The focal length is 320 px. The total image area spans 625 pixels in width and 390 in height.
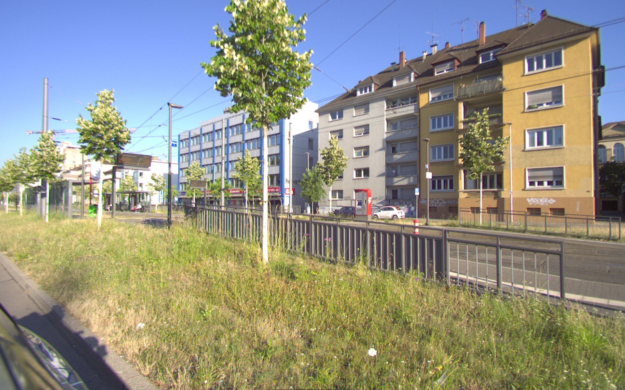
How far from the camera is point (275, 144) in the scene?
2142 inches

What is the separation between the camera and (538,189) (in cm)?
2770

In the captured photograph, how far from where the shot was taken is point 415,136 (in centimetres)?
3797

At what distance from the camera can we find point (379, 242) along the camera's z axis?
5.82 meters

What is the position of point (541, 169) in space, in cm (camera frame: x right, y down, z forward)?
(1998, -203, 2775)

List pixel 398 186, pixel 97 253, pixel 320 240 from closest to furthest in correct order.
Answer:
pixel 320 240 → pixel 97 253 → pixel 398 186

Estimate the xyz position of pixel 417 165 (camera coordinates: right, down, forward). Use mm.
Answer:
(12755, -3222, 37615)

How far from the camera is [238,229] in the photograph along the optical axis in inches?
341

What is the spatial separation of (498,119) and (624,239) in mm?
20160

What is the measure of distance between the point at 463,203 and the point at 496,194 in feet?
9.70

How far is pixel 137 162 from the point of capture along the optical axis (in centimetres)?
1658

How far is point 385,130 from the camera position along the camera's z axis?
41.0 meters

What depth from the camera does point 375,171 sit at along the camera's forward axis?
41195 mm

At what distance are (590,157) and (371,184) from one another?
2136 cm

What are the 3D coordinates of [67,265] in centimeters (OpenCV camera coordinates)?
(-477, 139, 645)

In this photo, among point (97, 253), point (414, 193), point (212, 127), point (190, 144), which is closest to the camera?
point (97, 253)

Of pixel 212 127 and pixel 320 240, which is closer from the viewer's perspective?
pixel 320 240

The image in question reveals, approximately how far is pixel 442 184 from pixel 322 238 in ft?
107

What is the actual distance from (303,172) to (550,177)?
3597cm

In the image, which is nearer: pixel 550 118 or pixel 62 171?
pixel 62 171

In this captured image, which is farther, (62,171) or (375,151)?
(375,151)

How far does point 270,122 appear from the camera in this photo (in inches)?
234

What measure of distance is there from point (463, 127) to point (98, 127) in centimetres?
3089
